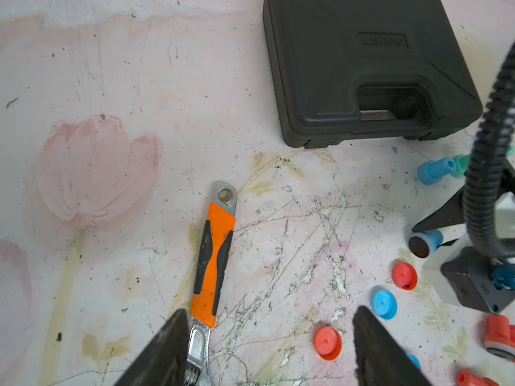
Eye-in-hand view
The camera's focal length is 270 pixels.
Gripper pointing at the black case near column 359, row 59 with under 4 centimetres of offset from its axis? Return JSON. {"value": false}
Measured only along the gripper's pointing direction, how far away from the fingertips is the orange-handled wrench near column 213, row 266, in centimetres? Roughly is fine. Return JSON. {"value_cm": 12}
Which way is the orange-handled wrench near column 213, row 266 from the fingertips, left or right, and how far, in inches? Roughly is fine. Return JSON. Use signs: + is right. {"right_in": -2}
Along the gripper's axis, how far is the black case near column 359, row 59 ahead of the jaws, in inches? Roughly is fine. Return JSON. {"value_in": 10}
